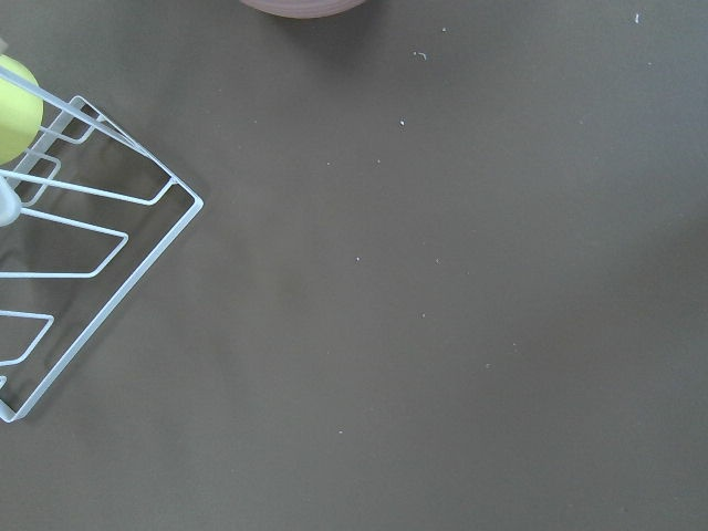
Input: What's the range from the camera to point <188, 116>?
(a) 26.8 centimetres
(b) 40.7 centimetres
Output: (b)
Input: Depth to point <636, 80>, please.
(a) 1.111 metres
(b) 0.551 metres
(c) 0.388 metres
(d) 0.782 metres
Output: (c)
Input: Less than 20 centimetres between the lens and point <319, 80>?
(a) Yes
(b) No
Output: (b)
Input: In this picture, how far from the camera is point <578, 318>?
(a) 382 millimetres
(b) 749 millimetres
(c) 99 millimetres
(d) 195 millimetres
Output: (a)
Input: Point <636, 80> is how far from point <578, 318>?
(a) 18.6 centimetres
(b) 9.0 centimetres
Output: (a)
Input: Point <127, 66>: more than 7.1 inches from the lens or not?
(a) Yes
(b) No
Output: (a)
